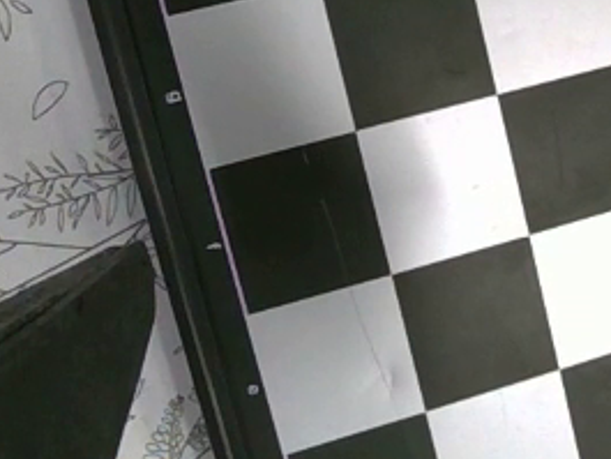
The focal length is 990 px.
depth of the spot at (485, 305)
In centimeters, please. 24.2
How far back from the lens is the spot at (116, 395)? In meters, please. 0.146
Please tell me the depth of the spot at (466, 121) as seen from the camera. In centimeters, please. 23.5
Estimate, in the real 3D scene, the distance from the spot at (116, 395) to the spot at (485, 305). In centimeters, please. 11.9
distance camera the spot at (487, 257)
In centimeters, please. 24.0
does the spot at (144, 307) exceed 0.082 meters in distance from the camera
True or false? True.
